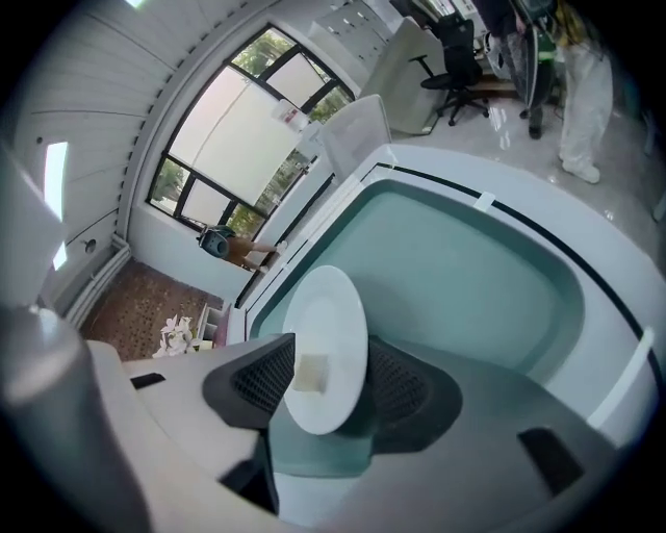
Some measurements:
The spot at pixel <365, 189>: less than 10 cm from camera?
No

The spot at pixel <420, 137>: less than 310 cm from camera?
Yes

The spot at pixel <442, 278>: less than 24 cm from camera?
Yes

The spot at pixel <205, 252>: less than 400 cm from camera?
Yes

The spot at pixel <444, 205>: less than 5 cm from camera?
No

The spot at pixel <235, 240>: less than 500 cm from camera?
Yes

